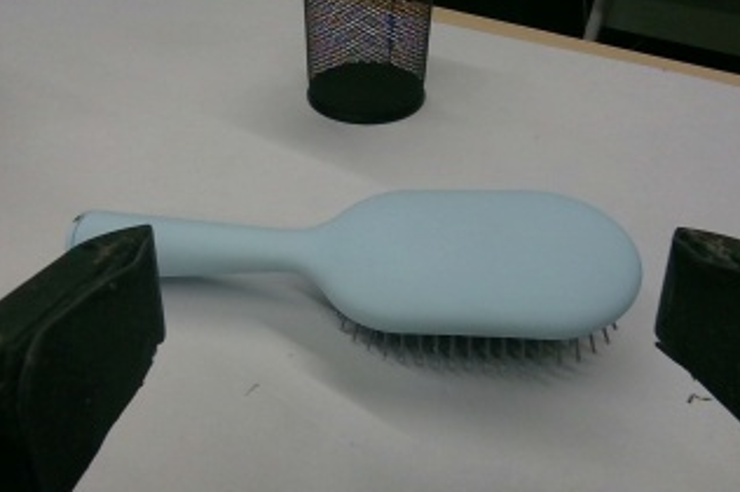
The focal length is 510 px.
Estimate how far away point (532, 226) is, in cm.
18.5
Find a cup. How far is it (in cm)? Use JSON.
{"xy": [368, 24], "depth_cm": 29.0}
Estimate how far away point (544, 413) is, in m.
0.179
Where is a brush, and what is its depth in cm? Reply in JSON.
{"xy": [429, 256], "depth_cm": 17.9}
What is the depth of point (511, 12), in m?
1.677
